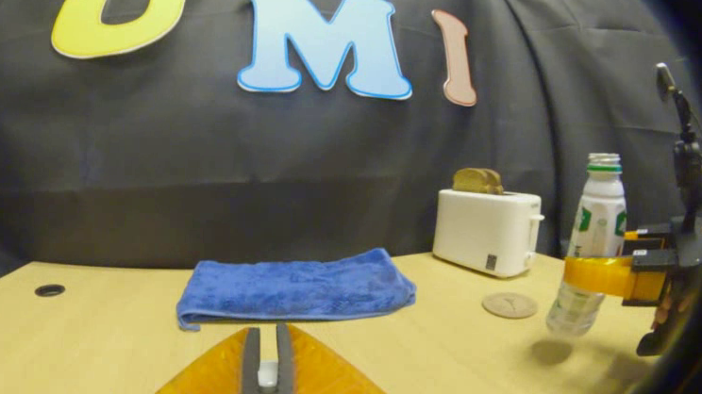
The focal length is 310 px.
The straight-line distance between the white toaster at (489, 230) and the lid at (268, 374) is 54.7 centimetres.
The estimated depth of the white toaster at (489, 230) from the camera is 54.1 centimetres.
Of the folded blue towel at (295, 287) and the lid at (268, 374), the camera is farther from the folded blue towel.
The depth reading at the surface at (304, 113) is 56.0 centimetres.
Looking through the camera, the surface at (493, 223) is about 52.9 centimetres away.
